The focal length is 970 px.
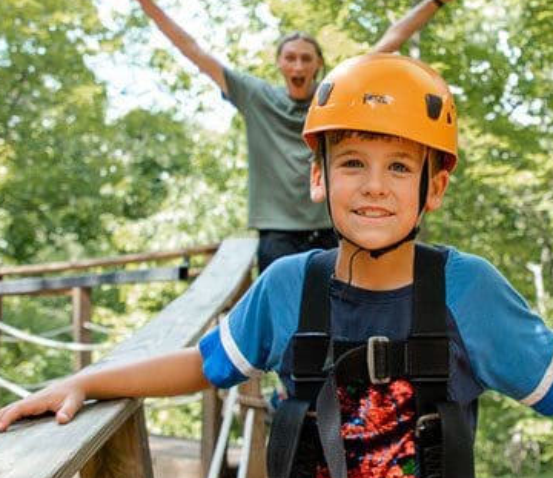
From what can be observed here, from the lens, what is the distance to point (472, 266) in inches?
70.7

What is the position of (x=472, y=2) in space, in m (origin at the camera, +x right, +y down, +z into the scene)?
(3.33, -4.02, 16.31)

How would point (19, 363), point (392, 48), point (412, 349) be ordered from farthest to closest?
point (19, 363) > point (392, 48) > point (412, 349)

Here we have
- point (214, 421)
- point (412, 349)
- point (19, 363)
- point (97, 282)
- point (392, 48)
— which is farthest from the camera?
point (19, 363)

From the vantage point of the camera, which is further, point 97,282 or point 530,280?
point 530,280

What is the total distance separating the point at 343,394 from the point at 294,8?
12053mm

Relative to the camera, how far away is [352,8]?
1246 cm

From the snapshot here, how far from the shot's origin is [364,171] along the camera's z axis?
184 centimetres

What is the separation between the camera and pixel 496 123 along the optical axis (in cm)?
1272

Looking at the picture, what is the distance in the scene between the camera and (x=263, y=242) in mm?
4028

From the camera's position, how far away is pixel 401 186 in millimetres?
1838

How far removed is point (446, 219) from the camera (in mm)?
14671

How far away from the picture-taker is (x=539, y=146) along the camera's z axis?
43.1 ft

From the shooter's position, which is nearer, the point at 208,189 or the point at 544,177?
the point at 544,177

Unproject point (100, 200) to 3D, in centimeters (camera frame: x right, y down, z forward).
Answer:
(-356, -78, 1987)

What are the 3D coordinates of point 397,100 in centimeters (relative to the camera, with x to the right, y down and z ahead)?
(22, -26, 180)

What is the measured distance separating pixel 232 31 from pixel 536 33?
5.19 m

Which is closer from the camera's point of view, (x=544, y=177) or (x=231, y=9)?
(x=544, y=177)

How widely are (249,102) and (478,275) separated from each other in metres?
2.32

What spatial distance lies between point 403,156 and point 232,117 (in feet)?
42.9

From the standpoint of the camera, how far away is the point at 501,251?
15.4 meters

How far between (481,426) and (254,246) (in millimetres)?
12083

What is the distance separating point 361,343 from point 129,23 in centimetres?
2163
